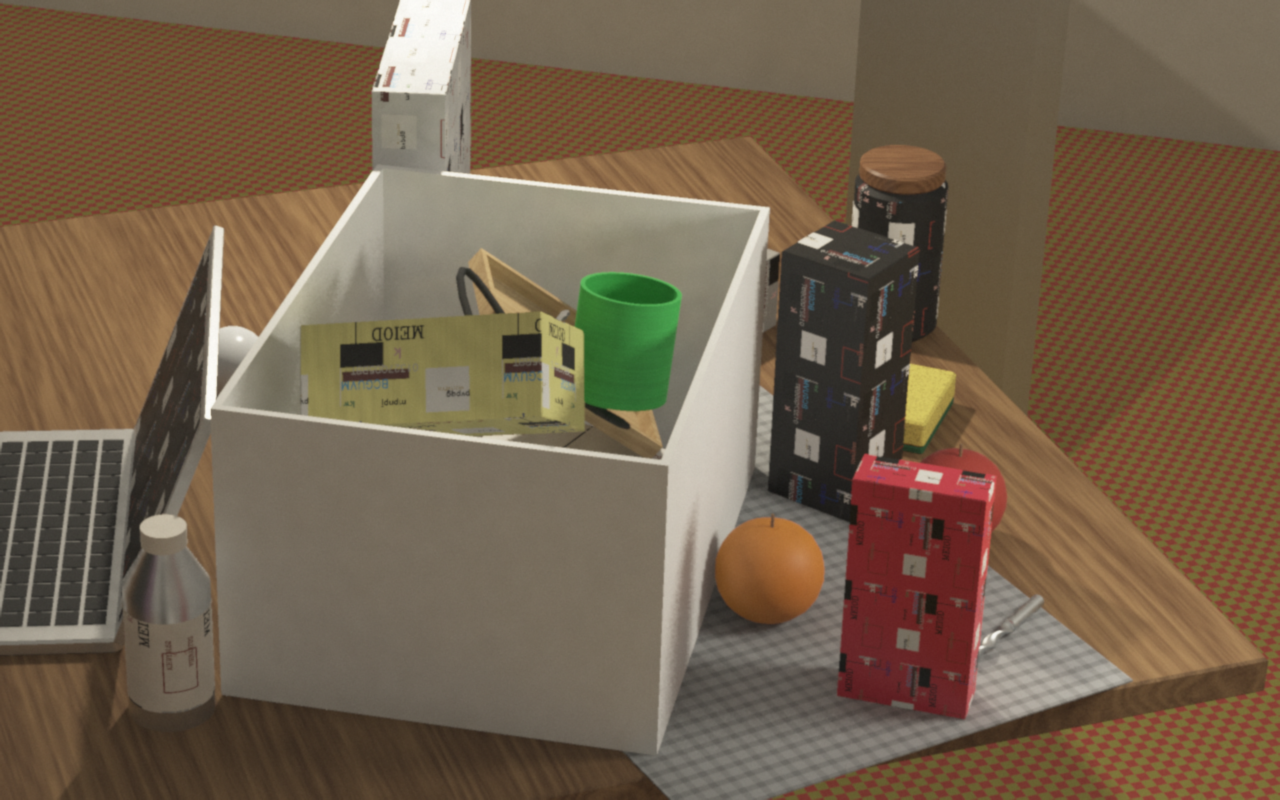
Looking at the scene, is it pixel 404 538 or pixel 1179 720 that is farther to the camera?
pixel 1179 720

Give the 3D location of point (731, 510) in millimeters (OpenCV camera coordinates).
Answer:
(67, 81, 2259)

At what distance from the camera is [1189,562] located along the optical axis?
12.502ft

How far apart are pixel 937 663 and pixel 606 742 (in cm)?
22.9

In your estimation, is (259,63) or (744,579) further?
(259,63)

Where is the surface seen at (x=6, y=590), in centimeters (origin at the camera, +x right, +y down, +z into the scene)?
(-44.6, 13.4, 215.6)

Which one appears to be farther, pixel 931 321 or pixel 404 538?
pixel 931 321

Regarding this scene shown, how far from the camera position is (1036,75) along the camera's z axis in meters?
3.645

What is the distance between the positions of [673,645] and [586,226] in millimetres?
395

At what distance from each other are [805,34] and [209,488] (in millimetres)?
2880

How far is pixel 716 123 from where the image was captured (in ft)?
16.370

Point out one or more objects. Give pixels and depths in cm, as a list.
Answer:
- bottle [168, 631]: 199.5 cm
- laptop [103, 492]: 228.1 cm

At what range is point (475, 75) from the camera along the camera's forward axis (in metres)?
5.138

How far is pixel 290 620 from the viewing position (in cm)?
203.1

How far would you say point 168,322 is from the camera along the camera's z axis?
100.70 inches

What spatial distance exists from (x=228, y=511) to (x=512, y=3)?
3.230 metres

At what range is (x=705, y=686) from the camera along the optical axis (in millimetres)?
2098

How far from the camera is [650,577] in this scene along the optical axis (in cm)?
196.1
